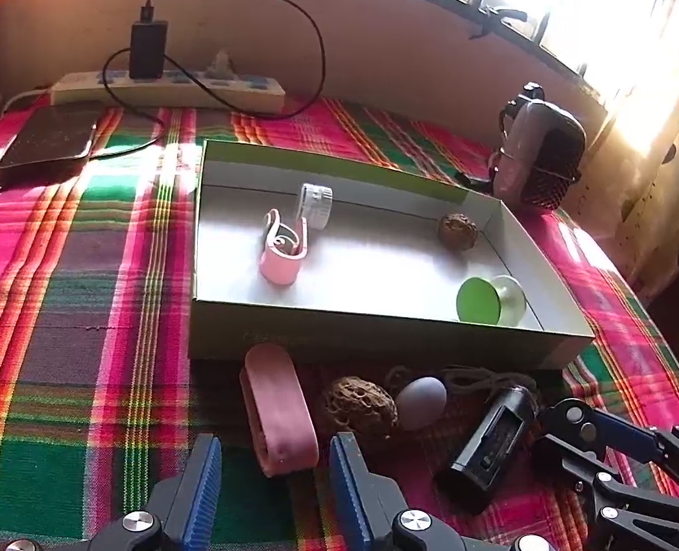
camera-to-pixel (179, 26) distance - 41.0 cm
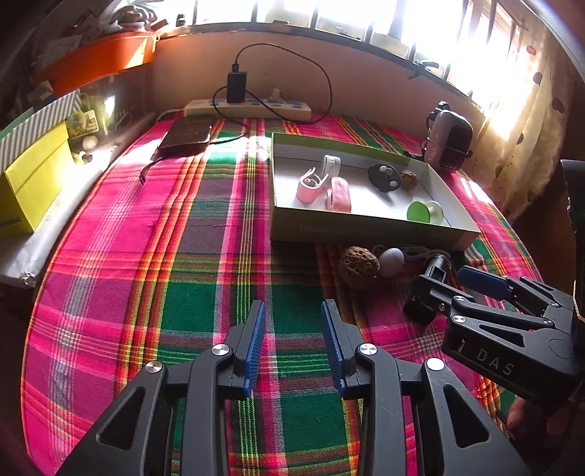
camera-to-pixel (116, 225) distance - 16.6 cm
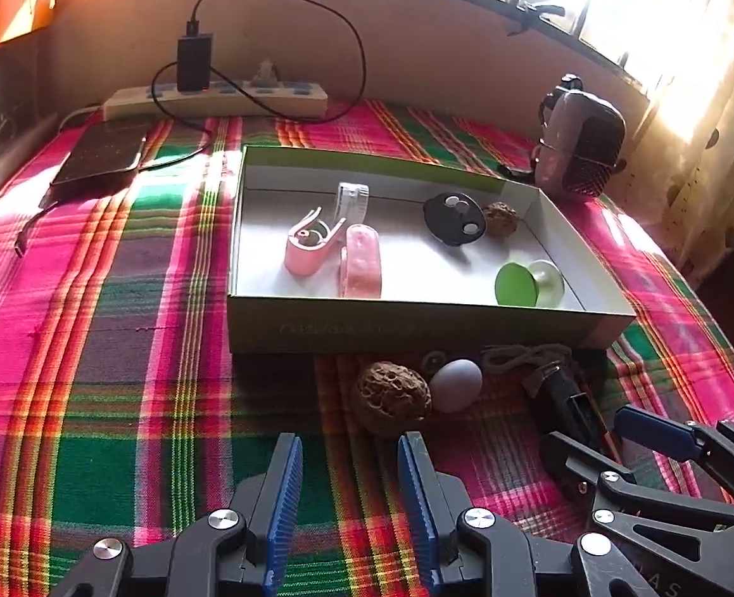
camera-to-pixel (519, 98) distance - 55.7 cm
